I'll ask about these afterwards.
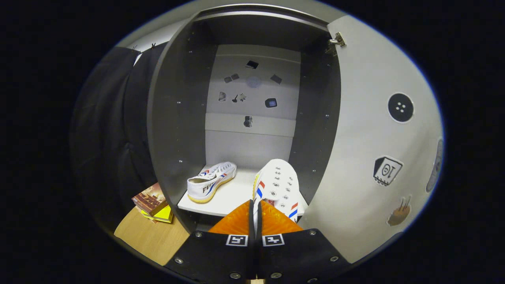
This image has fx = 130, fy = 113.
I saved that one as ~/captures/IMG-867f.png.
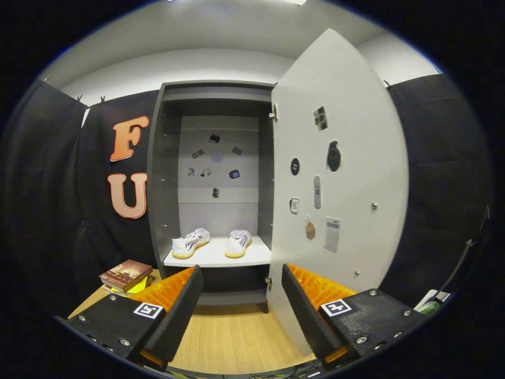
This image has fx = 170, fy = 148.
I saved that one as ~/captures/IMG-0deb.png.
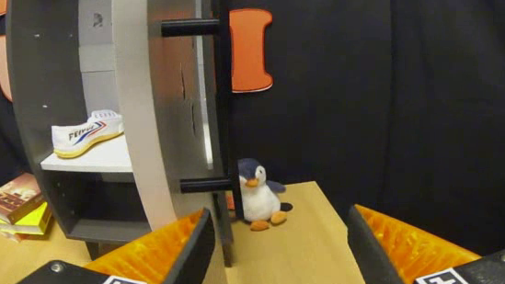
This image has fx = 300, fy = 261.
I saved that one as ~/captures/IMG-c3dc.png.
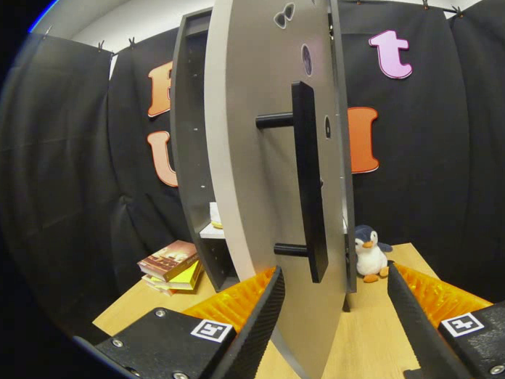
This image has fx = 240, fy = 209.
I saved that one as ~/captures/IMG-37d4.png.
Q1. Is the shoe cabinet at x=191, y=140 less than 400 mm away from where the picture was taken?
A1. no

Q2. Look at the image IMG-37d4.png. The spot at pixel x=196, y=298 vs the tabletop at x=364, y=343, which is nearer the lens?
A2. the tabletop at x=364, y=343

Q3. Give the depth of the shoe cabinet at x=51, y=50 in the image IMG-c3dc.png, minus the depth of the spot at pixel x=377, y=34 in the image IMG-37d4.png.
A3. -187 mm

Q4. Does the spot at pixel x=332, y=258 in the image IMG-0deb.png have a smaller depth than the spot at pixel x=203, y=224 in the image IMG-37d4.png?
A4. yes

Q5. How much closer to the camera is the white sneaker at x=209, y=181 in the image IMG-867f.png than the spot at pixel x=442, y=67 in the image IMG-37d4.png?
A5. 357 mm

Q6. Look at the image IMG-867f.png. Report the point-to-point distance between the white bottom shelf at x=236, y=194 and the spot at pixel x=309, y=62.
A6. 542 mm

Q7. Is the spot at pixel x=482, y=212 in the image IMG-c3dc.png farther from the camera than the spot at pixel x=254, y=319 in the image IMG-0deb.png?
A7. yes

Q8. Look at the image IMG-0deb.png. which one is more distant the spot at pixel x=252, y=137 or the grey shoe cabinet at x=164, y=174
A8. the spot at pixel x=252, y=137

